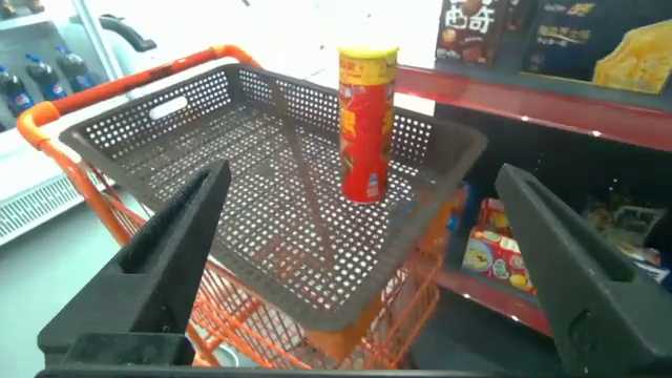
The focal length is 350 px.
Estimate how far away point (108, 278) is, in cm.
7.7
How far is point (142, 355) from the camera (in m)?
0.065
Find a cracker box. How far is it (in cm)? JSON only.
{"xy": [473, 17], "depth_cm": 50.8}
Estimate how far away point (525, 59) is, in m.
0.504
